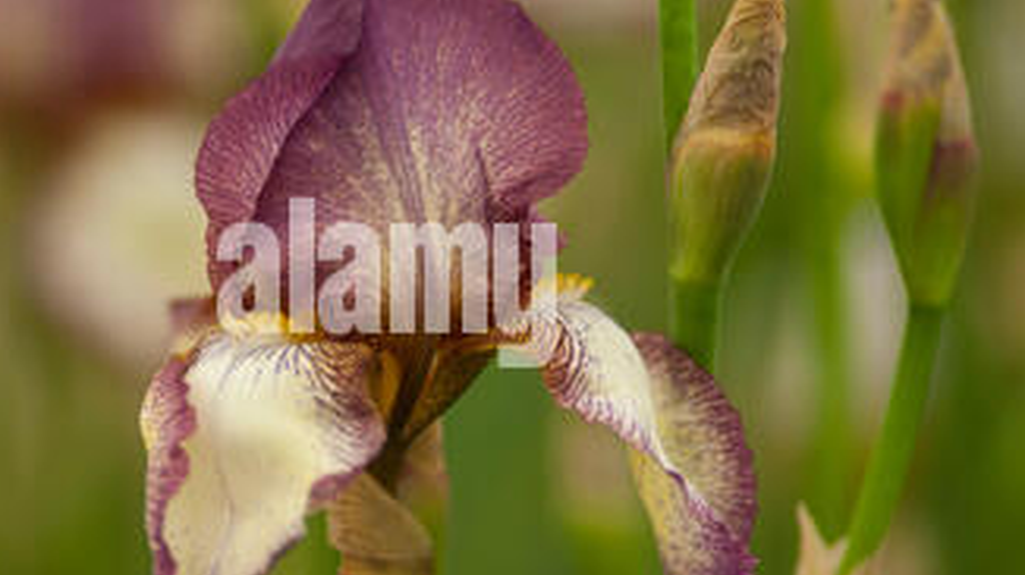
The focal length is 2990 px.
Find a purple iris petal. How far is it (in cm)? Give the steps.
Location: (397, 111)
Edges: (202, 152), (573, 76)
Apparent span = √((573 - 202)² + (152 - 76)²) = 379 px
Physical span ≈ 5.5 cm
Depth = focal length × physical span / apparent span = 2990 × 5.5 / 379 = 43.4 cm
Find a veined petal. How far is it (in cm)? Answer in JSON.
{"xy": [246, 463], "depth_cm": 40.1}
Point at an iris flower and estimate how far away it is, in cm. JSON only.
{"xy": [369, 397], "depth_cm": 43.3}
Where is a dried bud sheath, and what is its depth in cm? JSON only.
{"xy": [925, 139], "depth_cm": 46.8}
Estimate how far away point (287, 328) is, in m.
0.433
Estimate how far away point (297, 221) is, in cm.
43.3
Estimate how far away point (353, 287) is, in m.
0.435
